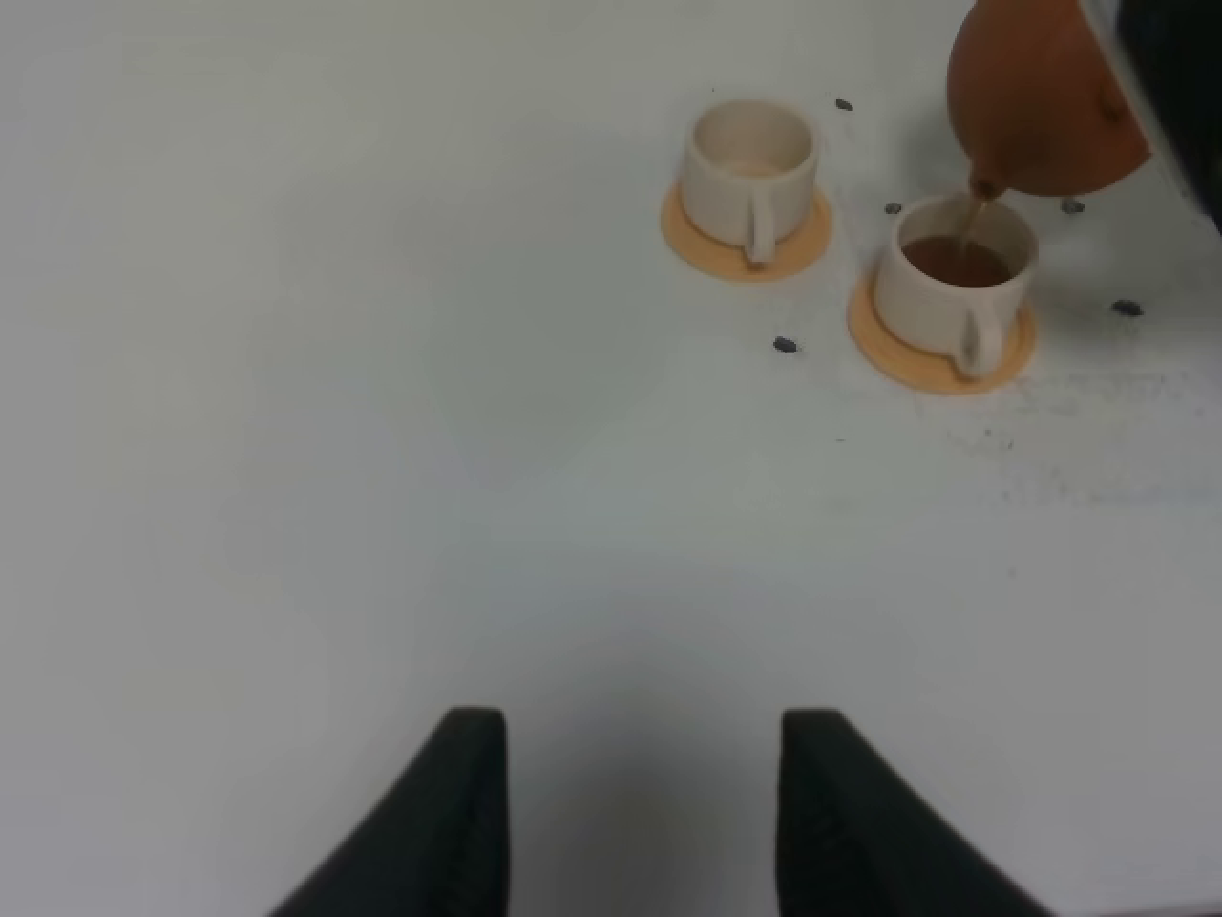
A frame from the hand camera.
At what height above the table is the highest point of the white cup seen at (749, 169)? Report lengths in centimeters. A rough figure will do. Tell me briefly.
The top of the white cup seen at (749, 169) is 5 cm above the table.

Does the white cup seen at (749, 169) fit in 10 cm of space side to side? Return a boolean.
true

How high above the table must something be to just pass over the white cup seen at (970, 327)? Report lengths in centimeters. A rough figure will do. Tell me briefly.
The top of the white cup seen at (970, 327) is 4 cm above the table.

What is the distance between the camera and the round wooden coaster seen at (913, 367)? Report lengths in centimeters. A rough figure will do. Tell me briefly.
The distance from the camera to the round wooden coaster seen at (913, 367) is 48 cm.

